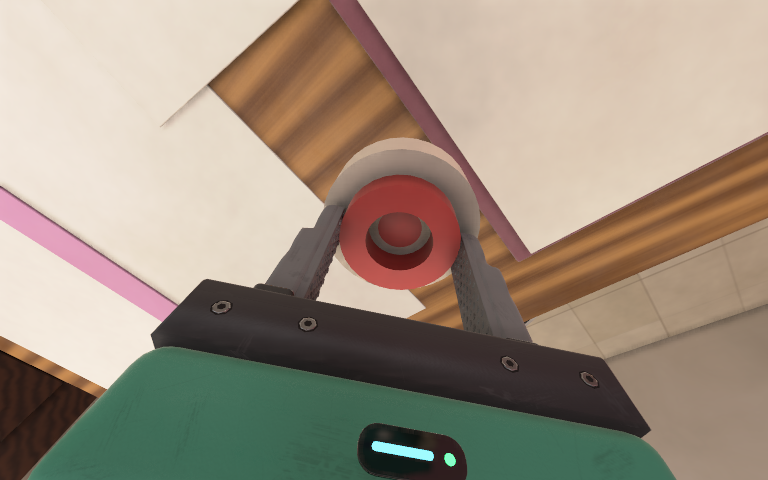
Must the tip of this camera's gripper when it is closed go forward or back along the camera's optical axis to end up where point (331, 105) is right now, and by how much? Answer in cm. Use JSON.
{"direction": "forward", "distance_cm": 15.1}

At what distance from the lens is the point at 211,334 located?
2.48 inches

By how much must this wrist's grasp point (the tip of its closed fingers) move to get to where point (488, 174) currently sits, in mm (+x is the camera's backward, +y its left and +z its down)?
(-162, -108, -70)

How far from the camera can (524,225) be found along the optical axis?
0.357 metres

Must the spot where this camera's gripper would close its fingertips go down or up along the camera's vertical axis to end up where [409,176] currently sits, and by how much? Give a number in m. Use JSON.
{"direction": "up", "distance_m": 0.030}

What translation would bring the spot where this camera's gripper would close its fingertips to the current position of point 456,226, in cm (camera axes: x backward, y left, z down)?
(1.7, -2.8, -0.4)

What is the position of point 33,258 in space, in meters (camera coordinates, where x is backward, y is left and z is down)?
(-0.461, 0.551, 0.029)

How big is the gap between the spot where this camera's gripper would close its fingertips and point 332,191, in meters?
0.044

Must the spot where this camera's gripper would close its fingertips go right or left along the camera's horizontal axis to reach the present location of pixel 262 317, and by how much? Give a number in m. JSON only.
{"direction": "left", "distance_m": 0.037}

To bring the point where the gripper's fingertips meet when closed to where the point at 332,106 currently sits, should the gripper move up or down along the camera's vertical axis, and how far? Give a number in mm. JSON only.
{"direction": "up", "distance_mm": 141}

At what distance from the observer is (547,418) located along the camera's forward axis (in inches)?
2.49

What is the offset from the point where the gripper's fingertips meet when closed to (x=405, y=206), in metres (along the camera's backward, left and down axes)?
(0.020, -0.002, -0.014)

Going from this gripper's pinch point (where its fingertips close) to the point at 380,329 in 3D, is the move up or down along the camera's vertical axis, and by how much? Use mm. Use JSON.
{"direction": "down", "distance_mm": 25}

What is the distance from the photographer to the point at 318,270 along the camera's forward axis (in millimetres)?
111

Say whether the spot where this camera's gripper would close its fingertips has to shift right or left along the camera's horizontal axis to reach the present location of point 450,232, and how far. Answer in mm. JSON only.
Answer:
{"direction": "right", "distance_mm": 26}

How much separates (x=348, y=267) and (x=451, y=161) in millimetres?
88

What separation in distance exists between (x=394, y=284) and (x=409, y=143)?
79 millimetres

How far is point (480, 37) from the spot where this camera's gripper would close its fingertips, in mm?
218

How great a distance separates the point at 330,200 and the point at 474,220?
0.081m

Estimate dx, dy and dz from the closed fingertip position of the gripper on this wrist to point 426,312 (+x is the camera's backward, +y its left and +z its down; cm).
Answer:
(-30.0, -5.9, 11.8)
